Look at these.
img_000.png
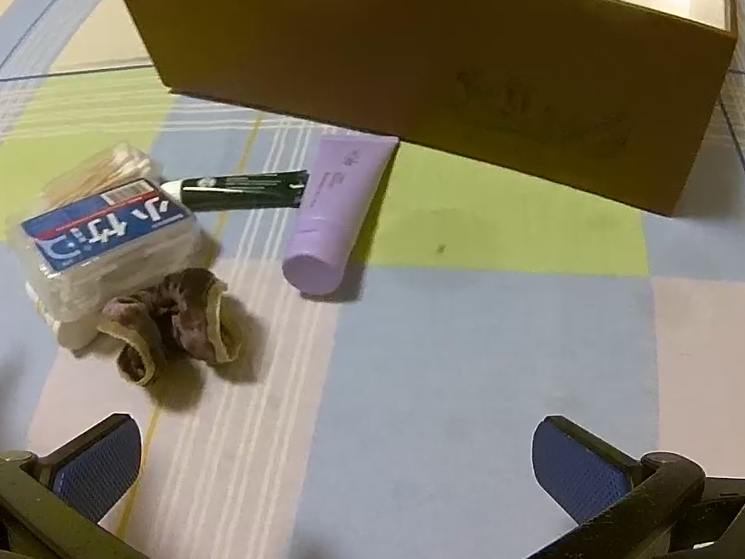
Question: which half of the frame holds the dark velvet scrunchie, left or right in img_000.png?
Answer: left

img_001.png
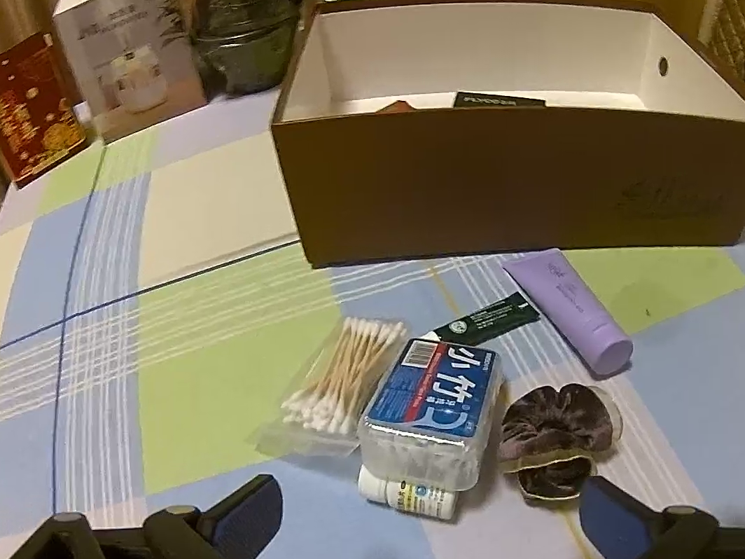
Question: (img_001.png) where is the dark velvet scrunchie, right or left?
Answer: right

